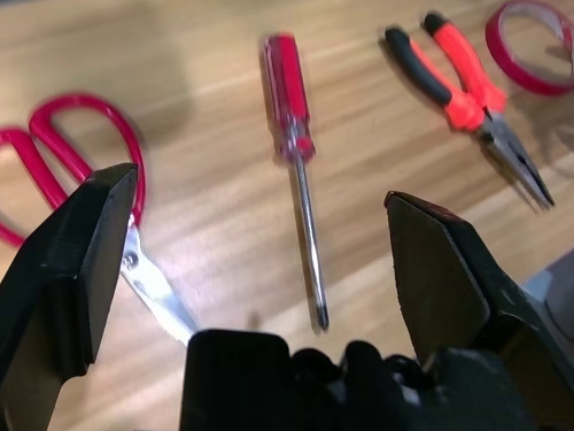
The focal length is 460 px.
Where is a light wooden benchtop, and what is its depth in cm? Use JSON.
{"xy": [163, 43], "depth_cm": 29.2}
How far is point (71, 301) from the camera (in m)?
0.08
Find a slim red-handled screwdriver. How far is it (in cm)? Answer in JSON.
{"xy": [296, 146], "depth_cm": 26.3}
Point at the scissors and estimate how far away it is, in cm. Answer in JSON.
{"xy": [142, 275], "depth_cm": 22.7}
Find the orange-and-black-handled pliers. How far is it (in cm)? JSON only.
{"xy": [474, 108], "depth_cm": 28.9}
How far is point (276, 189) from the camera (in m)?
0.26
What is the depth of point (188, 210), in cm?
24.8
